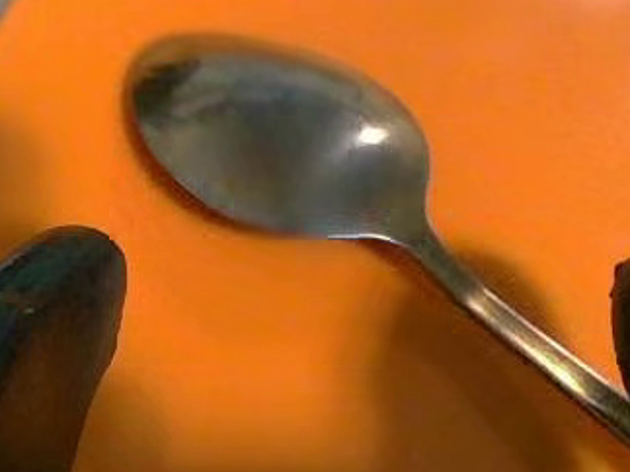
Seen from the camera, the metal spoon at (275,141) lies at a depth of 130 mm.
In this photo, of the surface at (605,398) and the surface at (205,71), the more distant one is the surface at (205,71).
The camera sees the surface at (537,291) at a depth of 123 mm.
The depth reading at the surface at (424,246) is 122 mm.
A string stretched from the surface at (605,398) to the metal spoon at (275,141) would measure 63 mm.
